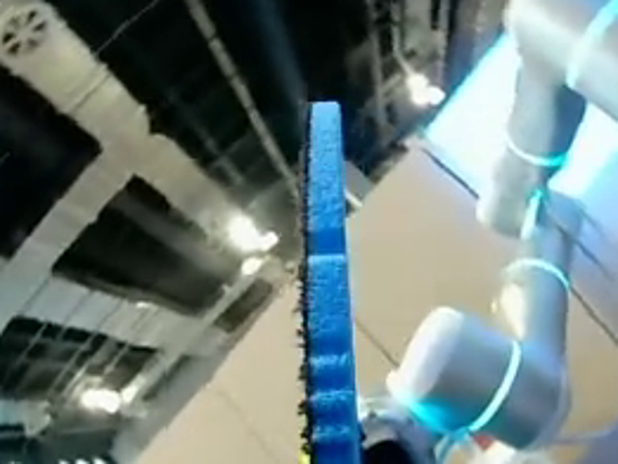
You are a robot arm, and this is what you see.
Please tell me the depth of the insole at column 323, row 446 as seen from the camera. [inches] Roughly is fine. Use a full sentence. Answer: The range from the camera to the insole at column 323, row 446 is 3 inches.
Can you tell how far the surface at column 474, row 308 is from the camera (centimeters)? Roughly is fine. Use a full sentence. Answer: The surface at column 474, row 308 appears at a camera distance of 213 centimeters.
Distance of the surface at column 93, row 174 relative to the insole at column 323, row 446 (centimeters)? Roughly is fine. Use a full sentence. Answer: The distance of the insole at column 323, row 446 from the surface at column 93, row 174 is about 623 centimeters.
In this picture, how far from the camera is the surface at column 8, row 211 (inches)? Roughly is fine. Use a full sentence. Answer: The range from the camera to the surface at column 8, row 211 is 212 inches.
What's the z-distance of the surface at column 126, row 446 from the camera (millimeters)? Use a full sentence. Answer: The z-distance from the camera to the surface at column 126, row 446 is 8157 millimeters.
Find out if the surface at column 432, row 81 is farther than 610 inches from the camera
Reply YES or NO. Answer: NO
